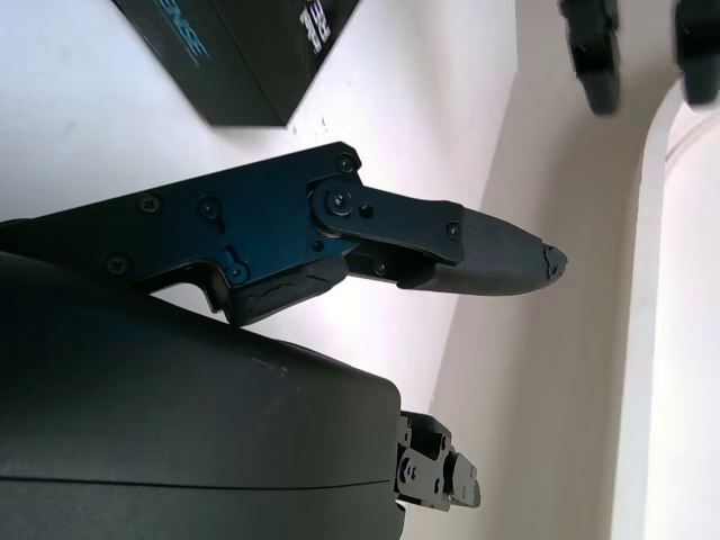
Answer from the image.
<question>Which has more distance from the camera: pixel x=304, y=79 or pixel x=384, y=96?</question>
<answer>Pixel x=384, y=96</answer>
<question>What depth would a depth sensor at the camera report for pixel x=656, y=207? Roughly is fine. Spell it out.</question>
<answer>Sixty-three centimetres</answer>
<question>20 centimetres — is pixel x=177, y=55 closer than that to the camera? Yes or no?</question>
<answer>Yes</answer>
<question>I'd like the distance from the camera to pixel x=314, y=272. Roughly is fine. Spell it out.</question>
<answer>Nine centimetres</answer>
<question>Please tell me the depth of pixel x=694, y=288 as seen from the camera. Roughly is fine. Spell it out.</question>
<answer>Sixty-seven centimetres</answer>
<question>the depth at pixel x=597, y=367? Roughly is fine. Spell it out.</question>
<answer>Sixty-eight centimetres</answer>
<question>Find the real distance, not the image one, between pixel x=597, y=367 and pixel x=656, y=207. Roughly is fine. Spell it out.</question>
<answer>Twenty-five centimetres</answer>
